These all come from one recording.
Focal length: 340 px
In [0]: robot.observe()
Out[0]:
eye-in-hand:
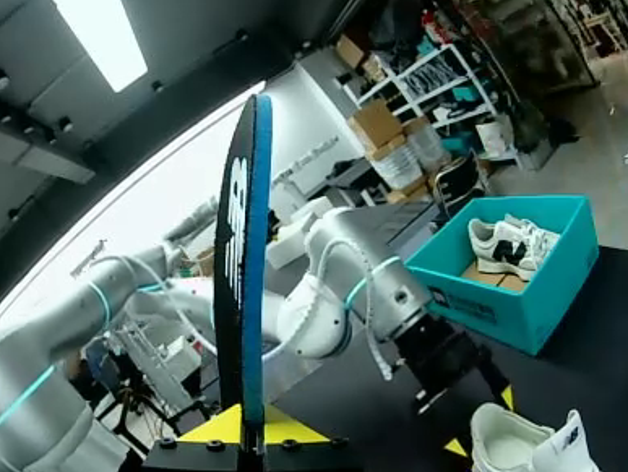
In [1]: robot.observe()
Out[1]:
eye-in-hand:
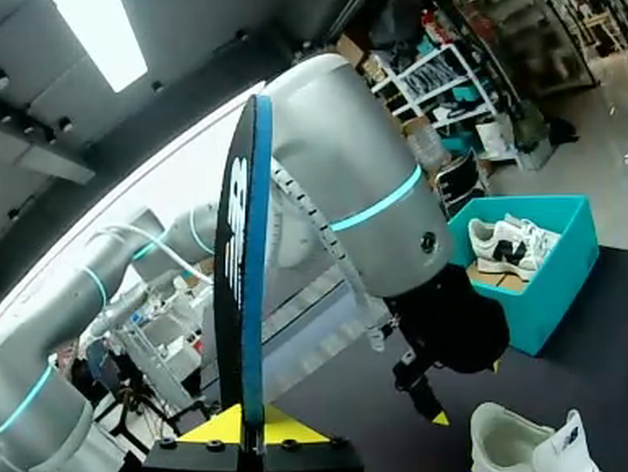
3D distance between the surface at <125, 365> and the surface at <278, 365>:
1.76m.
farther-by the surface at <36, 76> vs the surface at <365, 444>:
1.49m.
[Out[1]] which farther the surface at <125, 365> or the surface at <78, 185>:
The surface at <78, 185>.
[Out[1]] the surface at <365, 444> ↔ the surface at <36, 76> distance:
3.45m.
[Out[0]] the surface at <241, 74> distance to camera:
4.60m.
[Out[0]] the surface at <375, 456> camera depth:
0.50m.
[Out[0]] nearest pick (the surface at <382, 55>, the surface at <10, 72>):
The surface at <10, 72>.
